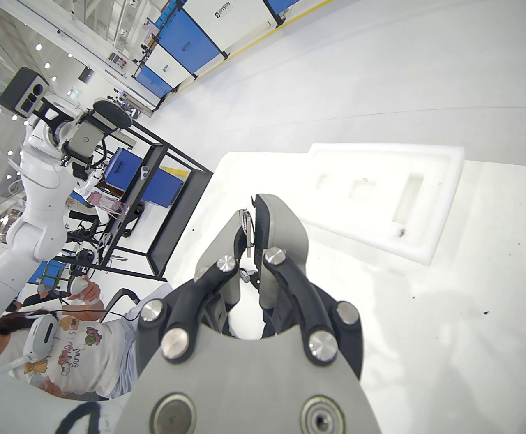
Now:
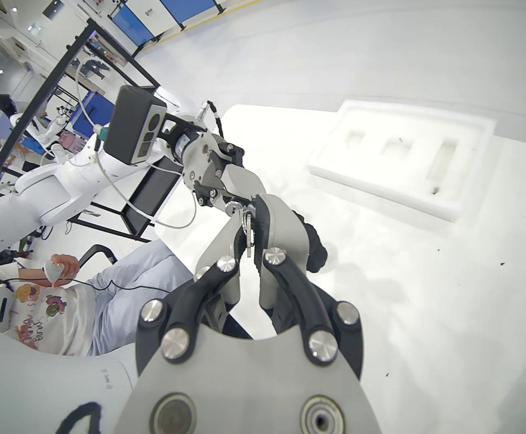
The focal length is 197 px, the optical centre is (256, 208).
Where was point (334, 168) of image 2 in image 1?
[306, 213]
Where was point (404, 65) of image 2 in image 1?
[398, 78]
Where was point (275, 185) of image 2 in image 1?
hidden
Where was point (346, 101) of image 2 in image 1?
[314, 145]
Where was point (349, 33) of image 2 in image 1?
[341, 57]
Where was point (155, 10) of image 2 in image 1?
[171, 66]
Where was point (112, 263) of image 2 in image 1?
[136, 303]
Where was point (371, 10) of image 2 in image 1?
[360, 30]
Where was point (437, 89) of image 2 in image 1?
[436, 96]
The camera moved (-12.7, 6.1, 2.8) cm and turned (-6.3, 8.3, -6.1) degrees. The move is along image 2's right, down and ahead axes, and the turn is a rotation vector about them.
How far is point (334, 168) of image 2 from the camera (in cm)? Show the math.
Match in image 1: (306, 213)
Lens distortion: small
With the camera's turn undone = (306, 213) rotated by (6.3, -8.3, 6.1) degrees = (277, 195)
Shift in x = 277 - 334 = -57 px
Pixels from centre = 277 - 256 = 21 px
Depth = (focal length * move right - pixels from centre * move ahead) / shift = (197 * (-12.7) - 21 * 2.8) / (-57) = (-2501.9 - 58.8) / (-57) = -2560.7 / (-57) = 44.9 cm
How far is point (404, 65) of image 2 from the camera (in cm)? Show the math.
Match in image 1: (398, 78)
Lens distortion: too large to triangulate
Estimated depth: about 112.5 cm
